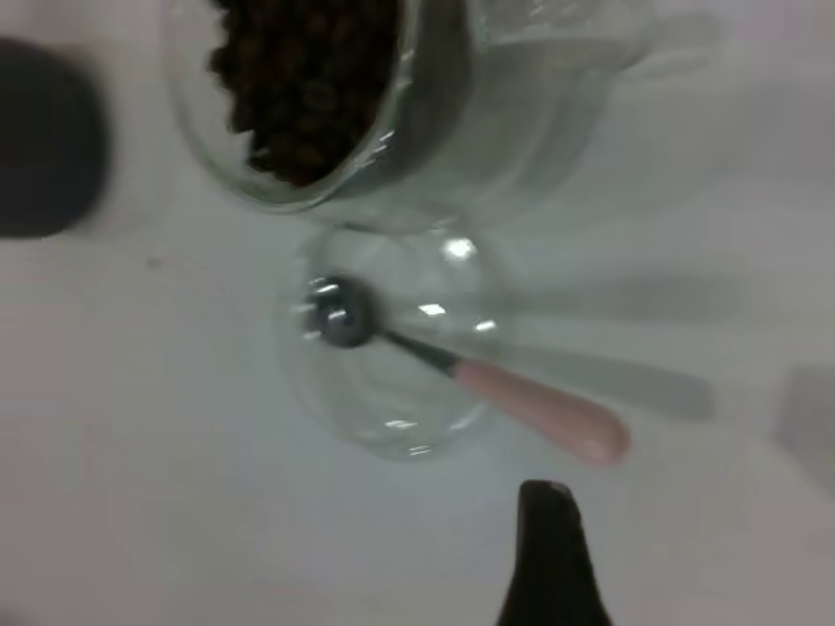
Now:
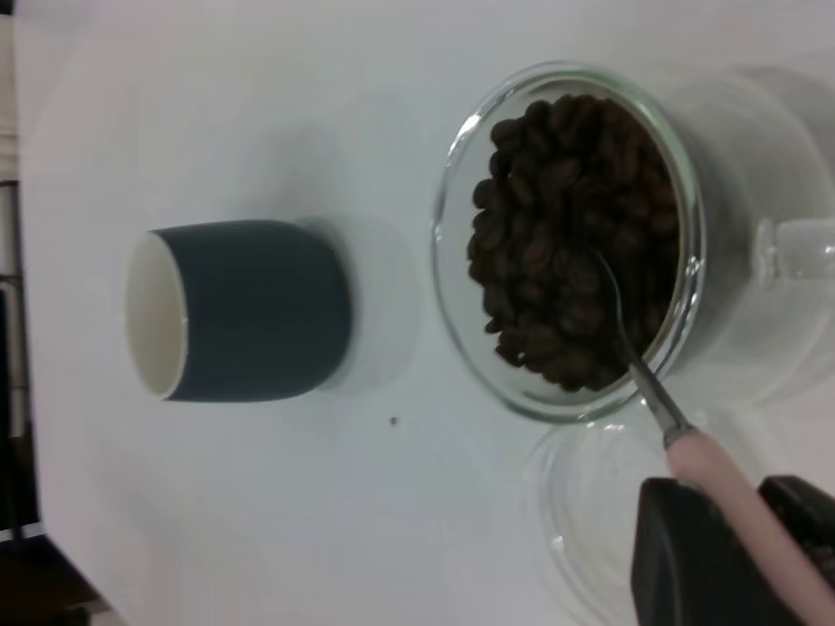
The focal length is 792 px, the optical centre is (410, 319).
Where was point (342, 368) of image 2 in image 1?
[96, 212]
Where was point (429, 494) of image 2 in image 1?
[184, 339]
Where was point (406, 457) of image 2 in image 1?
[161, 302]
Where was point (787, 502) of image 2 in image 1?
on the gripper
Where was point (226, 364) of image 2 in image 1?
out of view
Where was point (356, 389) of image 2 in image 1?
[111, 234]
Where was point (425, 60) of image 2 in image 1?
out of view
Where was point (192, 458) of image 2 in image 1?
out of view
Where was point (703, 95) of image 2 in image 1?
out of view
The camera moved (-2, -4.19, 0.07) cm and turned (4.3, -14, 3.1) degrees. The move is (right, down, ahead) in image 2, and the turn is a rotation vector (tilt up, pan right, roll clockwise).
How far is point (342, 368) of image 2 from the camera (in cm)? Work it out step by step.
Same point in image 1: (96, 212)
Lens distortion: small
Without the rotation = (96, 212) rotated by (-4.3, 14, -3.1) degrees = (302, 288)
Disparity in y = 288 - 368 = -80 px
Pixels from centre = 288 - 319 = -31 px
Depth = (focal length * move down - pixels from centre * move ahead) / disparity = (792 * (-4.19) - (-31) * 0.07) / (-80) = (-3318.48 - (-2.17)) / (-80) = -3316.31 / (-80) = 41.5 cm
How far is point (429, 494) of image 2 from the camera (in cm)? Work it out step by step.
Same point in image 1: (184, 339)
Lens distortion: small
Without the rotation = (184, 339) rotated by (-4.3, 14, -3.1) degrees = (386, 404)
Disparity in y = 404 - 494 = -90 px
Pixels from centre = 404 - 319 = 85 px
Depth = (focal length * move down - pixels from centre * move ahead) / disparity = (792 * (-4.19) - 85 * 0.07) / (-90) = (-3318.48 - 5.95) / (-90) = -3324.43 / (-90) = 36.9 cm
